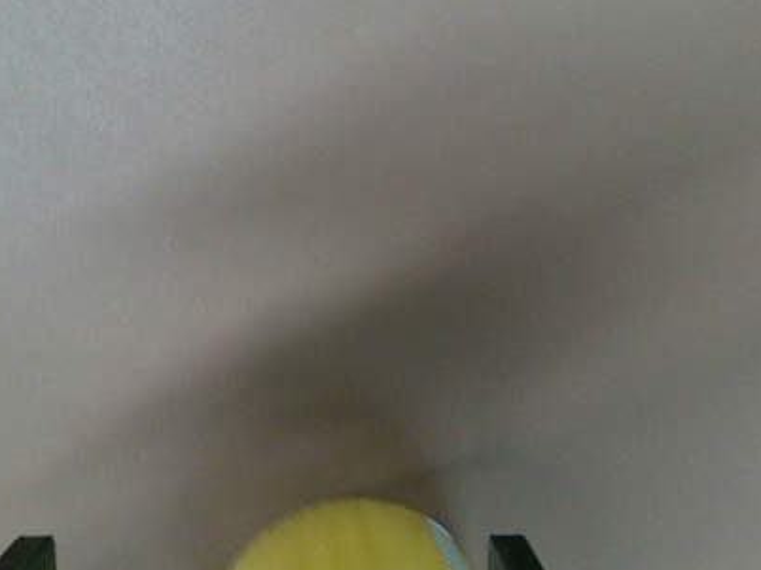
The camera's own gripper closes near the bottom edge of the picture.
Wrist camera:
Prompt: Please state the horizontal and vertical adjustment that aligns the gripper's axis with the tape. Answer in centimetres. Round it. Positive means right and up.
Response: [2, -5]

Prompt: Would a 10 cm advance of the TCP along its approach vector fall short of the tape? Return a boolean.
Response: False

